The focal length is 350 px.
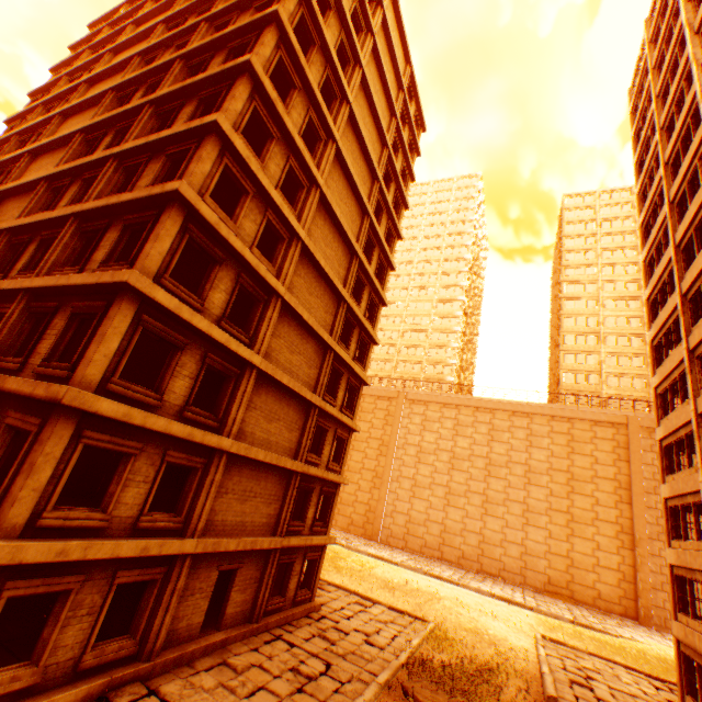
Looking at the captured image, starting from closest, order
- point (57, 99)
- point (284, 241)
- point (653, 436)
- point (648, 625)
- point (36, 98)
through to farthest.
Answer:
point (284, 241)
point (57, 99)
point (36, 98)
point (648, 625)
point (653, 436)

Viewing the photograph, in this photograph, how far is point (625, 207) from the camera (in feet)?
186

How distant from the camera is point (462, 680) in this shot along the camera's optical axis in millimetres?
13109

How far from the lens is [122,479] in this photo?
9.05 metres

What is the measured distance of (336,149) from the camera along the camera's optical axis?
17.7m

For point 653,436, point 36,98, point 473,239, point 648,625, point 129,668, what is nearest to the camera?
point 129,668

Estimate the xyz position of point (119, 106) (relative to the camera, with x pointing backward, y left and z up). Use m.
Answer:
(-17.27, 11.41, 12.01)

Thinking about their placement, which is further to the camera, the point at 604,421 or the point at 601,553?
the point at 604,421

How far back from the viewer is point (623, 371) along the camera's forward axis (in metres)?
46.8

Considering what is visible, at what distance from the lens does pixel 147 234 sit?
9.97m

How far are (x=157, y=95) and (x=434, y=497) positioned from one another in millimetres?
41817

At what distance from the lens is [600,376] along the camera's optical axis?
47.7 meters

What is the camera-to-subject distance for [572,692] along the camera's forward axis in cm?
1431

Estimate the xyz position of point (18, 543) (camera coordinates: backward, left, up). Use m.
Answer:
(-6.97, 6.61, -3.82)

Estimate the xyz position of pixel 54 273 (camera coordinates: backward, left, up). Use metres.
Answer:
(-11.16, 9.44, 2.46)

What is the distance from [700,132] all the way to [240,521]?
26.3 m

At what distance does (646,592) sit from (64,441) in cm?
4384

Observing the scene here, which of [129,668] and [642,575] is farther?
[642,575]

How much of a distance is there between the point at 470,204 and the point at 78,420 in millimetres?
74683

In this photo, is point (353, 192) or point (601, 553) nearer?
point (353, 192)

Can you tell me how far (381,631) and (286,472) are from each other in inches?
379

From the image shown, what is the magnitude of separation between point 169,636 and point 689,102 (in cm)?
3153

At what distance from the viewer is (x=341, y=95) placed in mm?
18125
